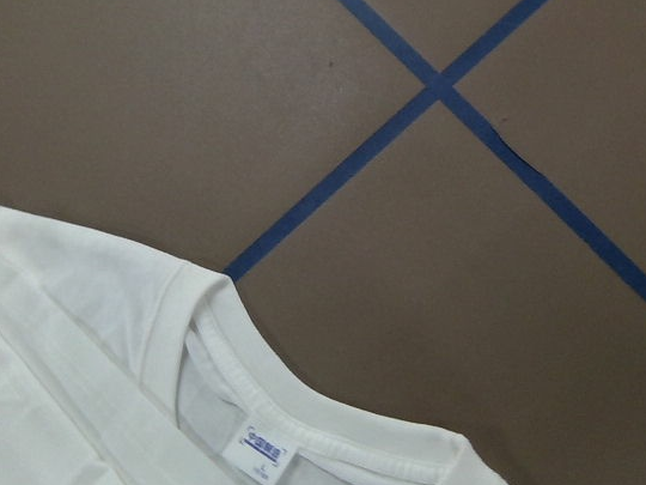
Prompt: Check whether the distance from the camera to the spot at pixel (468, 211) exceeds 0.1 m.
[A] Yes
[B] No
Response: A

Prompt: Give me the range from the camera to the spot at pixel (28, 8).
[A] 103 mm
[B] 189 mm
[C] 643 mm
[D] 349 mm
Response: D

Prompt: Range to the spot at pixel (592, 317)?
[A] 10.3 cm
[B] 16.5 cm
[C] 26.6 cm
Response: C

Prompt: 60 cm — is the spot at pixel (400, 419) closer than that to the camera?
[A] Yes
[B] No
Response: A

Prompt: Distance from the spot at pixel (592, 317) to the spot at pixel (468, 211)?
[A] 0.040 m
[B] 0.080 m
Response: B

